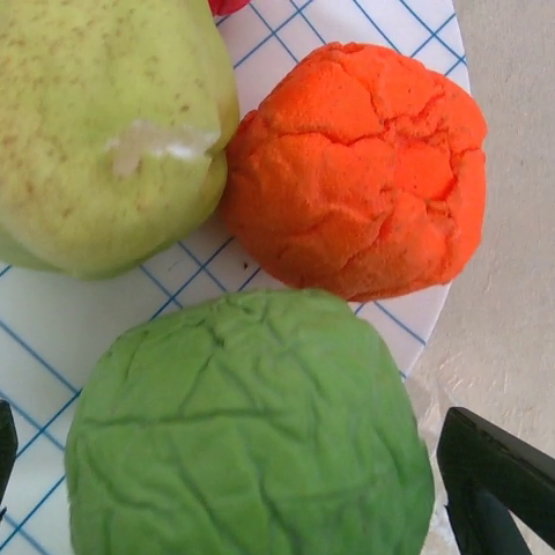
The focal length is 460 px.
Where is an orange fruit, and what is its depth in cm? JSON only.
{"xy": [360, 168], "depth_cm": 8.7}
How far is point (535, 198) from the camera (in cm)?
17.6
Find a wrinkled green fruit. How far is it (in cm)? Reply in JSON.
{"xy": [250, 429], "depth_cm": 6.8}
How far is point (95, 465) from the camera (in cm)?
7.3
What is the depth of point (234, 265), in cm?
13.2
